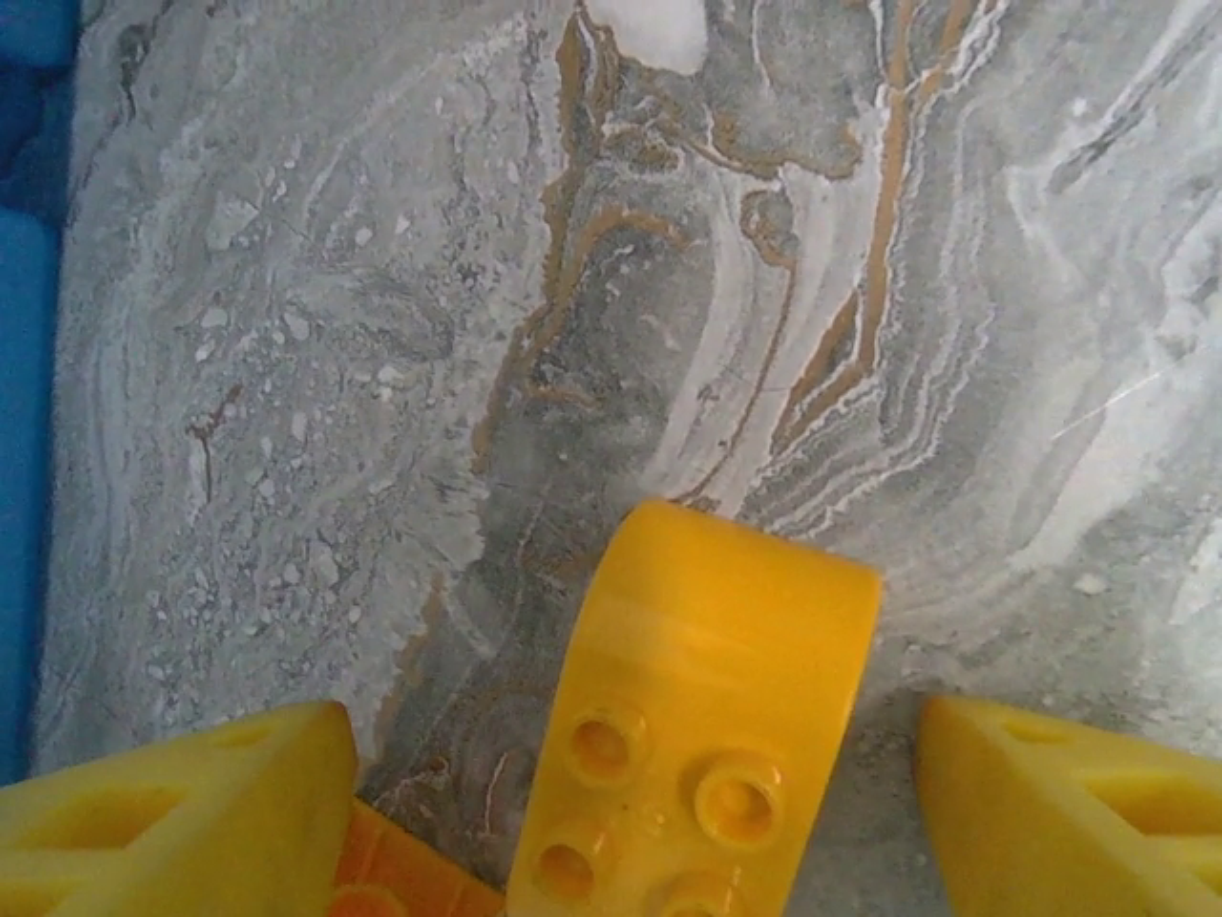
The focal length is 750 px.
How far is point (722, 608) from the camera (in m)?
0.082
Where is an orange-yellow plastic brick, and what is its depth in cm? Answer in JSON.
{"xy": [718, 644], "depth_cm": 8.0}
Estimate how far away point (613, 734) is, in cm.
8.4
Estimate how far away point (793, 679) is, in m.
0.079
